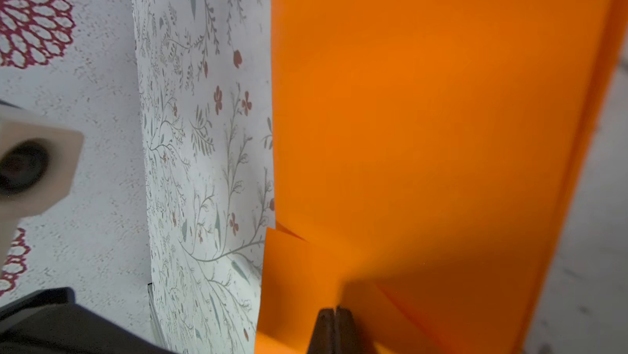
gap fingertips the paper @ column 430, row 130 (inches): 2.8
